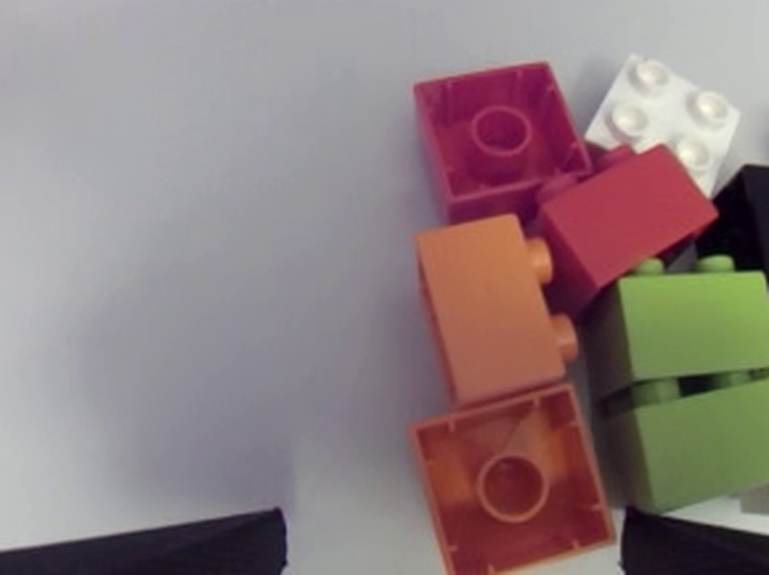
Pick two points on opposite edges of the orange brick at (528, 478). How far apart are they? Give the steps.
Actual span ≈ 3.1 cm
Edge pixels: (431, 506), (591, 460)
Apparent span = sqrt((591 - 431)^2 + (506 - 460)^2) = 166 px
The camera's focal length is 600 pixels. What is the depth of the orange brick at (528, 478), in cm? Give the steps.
Distance from the camera = focal length * actual span / apparent span = 600 * 3.1 / 166 = 11.2 cm
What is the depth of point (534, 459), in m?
0.110
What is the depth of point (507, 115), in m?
0.123
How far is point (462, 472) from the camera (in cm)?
11.2
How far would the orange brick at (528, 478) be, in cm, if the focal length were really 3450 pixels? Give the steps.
Distance from the camera = focal length * actual span / apparent span = 3450 * 3.1 / 166 = 64.4 cm
